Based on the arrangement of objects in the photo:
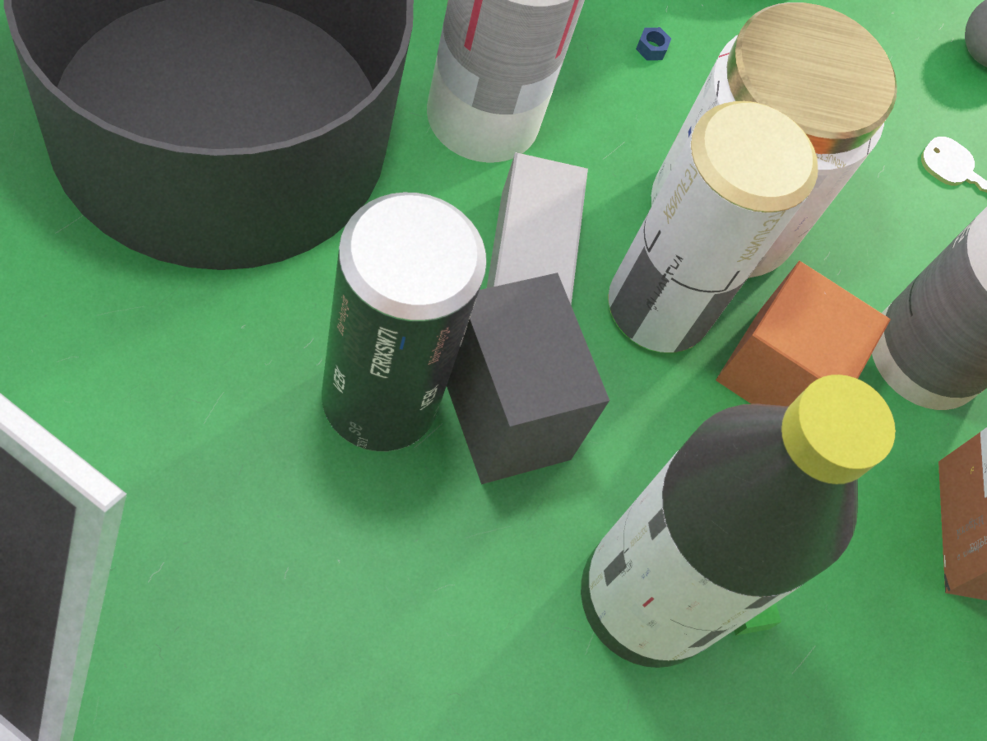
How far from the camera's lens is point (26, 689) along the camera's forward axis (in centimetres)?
41.3

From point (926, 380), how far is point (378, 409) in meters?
0.271

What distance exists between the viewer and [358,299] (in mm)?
420

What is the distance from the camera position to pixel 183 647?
483 mm

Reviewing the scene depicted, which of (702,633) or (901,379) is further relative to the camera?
(901,379)

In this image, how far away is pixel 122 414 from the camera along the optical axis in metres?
0.520

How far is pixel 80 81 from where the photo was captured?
0.584 meters

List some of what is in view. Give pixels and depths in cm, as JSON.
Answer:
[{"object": "block", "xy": [802, 339], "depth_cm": 54.0}, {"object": "key", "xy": [951, 163], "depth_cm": 66.4}]

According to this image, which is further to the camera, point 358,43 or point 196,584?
point 358,43

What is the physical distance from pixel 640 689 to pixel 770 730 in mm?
59

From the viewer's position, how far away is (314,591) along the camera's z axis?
0.502 meters

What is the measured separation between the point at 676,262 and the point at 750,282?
110 millimetres

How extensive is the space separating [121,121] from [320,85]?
0.100 metres

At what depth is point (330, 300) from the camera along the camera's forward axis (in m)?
0.562

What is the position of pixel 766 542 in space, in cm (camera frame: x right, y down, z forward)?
(8.7, 5.5, 38.2)

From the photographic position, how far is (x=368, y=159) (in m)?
0.545

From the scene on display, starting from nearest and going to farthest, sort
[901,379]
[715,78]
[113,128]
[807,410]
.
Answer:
[807,410], [113,128], [715,78], [901,379]

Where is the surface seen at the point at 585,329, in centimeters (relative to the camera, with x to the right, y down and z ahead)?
(4.4, -2.0, 58.0)
